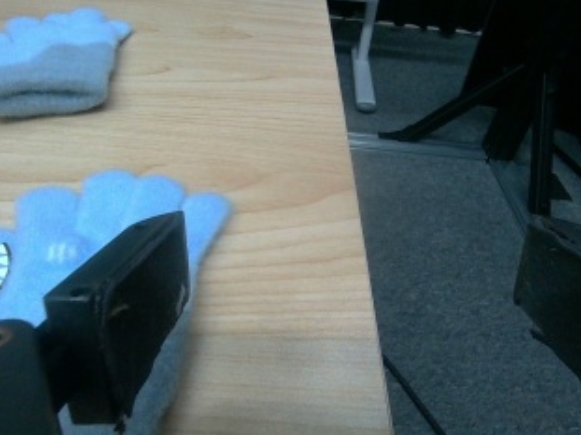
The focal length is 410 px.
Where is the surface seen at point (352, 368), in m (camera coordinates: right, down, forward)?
(0.019, 0.048, 0.127)

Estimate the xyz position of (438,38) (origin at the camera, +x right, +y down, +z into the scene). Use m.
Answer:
(0.740, -0.900, 1.989)

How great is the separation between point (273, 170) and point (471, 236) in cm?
95.1

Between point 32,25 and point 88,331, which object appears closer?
point 88,331

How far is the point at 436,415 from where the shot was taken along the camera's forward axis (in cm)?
70.3

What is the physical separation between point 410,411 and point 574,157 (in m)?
1.039

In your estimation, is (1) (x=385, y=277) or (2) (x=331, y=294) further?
(1) (x=385, y=277)

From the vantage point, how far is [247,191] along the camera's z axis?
0.596 feet

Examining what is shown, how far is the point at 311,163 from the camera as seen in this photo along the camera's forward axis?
20.0 cm

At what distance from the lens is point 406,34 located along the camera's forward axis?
1.992 m

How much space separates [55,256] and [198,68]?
0.166m

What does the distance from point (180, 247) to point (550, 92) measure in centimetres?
124.1

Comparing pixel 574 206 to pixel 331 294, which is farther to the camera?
pixel 574 206

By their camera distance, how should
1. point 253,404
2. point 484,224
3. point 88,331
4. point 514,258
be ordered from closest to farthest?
point 88,331 < point 253,404 < point 514,258 < point 484,224

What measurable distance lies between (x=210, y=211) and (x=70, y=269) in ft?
0.169

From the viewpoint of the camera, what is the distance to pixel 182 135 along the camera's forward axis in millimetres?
208

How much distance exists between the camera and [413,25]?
2.038 meters

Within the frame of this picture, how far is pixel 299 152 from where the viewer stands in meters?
0.205

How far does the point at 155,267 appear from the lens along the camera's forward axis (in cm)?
8.1

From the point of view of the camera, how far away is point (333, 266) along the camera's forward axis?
15.5 cm

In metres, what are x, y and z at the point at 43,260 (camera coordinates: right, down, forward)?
(-0.080, 0.014, 0.136)

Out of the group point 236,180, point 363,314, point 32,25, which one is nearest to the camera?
point 363,314

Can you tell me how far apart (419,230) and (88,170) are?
0.935m
